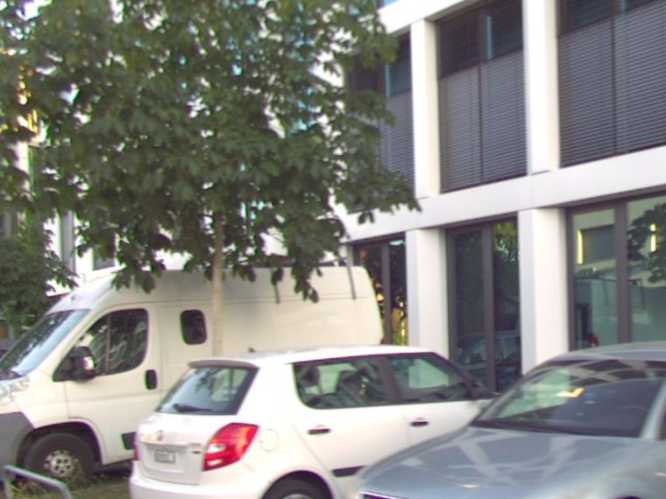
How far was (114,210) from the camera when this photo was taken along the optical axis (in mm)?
10016

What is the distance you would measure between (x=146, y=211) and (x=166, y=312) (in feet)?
4.36

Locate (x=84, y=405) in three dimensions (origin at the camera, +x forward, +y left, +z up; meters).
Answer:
(10.05, 2.65, -1.68)

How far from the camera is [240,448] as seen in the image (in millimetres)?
6051

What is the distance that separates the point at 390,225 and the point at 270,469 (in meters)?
9.78

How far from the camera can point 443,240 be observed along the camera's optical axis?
1494cm

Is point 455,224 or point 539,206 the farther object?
point 455,224

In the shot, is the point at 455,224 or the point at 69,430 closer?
the point at 69,430

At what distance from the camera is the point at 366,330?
40.2 feet

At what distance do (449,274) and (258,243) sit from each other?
20.6 ft

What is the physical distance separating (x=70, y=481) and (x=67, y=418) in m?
0.89

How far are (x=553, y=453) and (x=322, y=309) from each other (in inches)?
296

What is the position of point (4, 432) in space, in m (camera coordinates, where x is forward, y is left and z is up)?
(9.59, 3.32, -1.87)

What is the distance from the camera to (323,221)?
29.5 feet

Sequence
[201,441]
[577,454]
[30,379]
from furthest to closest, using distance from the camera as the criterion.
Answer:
[30,379], [201,441], [577,454]

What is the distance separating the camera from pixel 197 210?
31.4 ft

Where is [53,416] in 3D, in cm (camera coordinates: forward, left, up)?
(982, 290, -175)

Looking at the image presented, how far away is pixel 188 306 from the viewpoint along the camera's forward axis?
10900 mm

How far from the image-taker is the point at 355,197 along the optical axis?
916cm

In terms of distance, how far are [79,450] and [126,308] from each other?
1.62 m

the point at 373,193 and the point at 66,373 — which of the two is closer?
the point at 373,193

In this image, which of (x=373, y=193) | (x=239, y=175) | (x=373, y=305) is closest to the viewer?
(x=239, y=175)

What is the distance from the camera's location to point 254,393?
6.27m
